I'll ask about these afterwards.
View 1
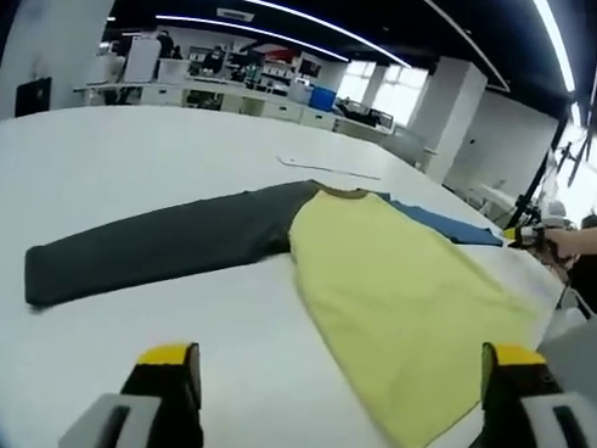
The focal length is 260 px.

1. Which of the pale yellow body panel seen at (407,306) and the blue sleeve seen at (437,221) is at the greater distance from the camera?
the blue sleeve
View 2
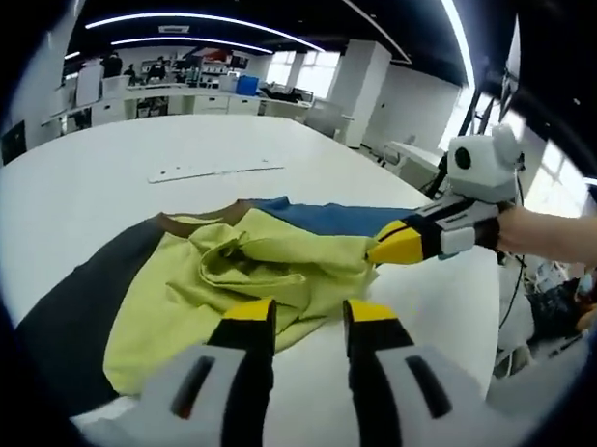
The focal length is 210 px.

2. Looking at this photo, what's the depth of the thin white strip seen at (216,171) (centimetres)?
35.0 cm
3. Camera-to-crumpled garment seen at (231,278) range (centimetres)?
16.7 cm
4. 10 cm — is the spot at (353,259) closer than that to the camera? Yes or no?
no
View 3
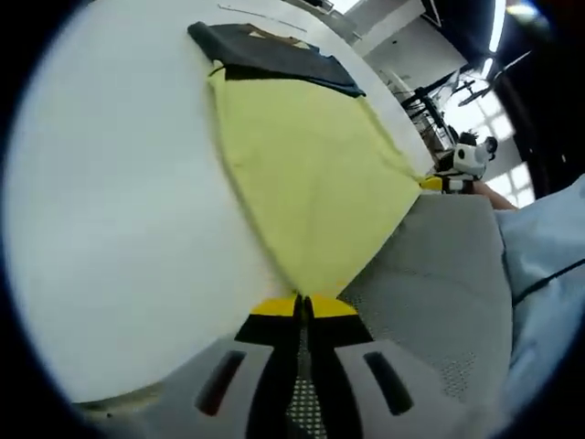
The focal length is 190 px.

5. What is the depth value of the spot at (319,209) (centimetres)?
16.3 cm
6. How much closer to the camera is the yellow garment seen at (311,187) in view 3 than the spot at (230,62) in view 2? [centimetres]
316.4 cm
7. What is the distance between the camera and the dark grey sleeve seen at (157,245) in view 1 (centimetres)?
23.3 cm
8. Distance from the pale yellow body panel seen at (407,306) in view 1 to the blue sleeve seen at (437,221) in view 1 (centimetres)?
35.1 cm
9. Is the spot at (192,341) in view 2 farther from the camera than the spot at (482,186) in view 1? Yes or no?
no
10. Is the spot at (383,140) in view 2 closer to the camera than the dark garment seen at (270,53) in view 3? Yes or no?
no
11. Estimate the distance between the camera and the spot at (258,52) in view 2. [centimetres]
513.7 cm
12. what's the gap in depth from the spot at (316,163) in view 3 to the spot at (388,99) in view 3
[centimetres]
37.0 cm
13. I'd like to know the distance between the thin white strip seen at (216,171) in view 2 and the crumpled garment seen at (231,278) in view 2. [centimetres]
25.3 cm
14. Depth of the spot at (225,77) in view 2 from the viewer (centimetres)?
199.4 cm
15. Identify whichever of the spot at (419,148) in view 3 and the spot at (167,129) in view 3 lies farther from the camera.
the spot at (419,148) in view 3
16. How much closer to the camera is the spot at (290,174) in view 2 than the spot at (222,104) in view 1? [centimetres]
369.8 cm
